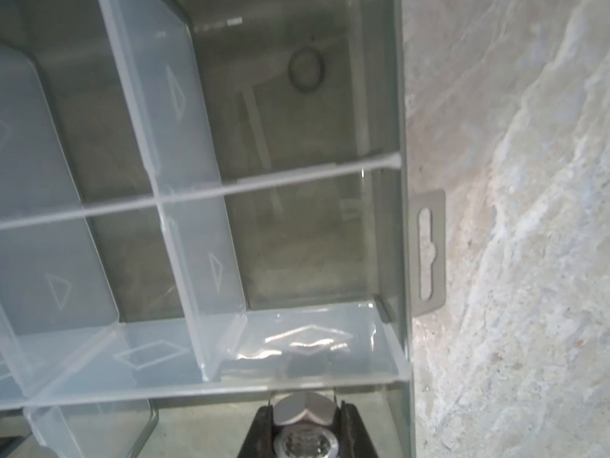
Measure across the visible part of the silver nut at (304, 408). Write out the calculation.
Real size ≈ 2.0 cm
Edge pixels: (273, 409), (336, 408)
Size in pixels = √((336 − 273)² + (409 − 408)²) = 63 px
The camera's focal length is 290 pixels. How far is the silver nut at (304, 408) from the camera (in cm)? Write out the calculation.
Distance = focal length × real size ÷ size in pixels = 290 × 2.0 ÷ 63 = 9.2 cm
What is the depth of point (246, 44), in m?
0.122
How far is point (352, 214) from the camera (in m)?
0.138
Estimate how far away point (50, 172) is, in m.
0.129
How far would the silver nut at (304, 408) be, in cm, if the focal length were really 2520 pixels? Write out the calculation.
Distance = focal length × real size ÷ size in pixels = 2520 × 2.0 ÷ 63 = 80.0 cm
